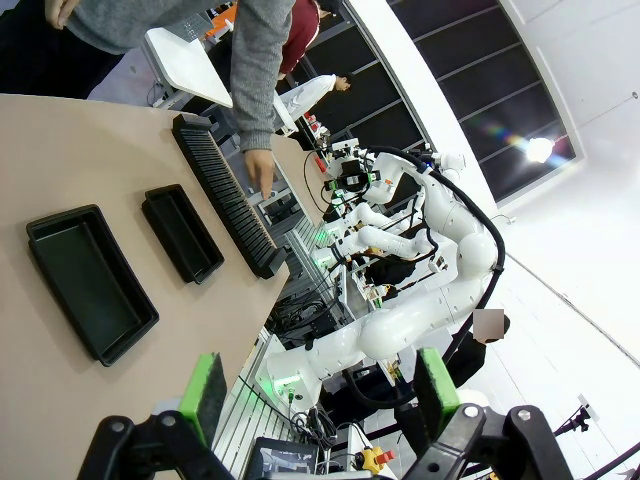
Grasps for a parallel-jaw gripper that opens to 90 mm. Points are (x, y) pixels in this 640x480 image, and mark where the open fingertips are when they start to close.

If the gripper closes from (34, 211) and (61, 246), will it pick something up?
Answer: Yes

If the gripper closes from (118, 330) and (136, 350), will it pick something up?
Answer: Yes

